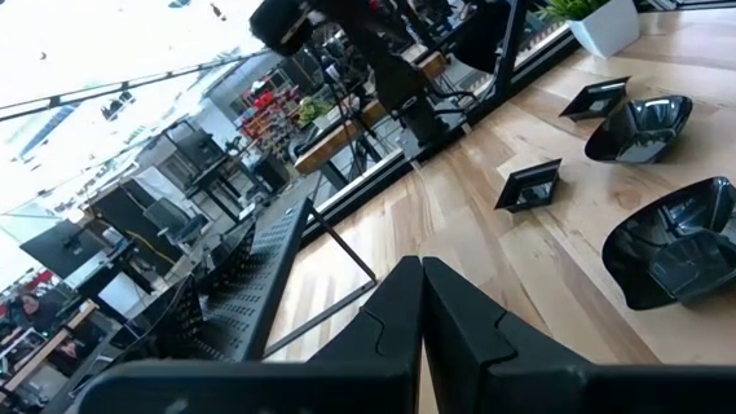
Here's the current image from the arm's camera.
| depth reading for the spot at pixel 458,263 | 45.0 centimeters |
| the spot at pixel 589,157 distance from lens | 40.1 centimeters |
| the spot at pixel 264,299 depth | 33.3 centimeters |
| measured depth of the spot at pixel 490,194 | 53.0 centimeters |
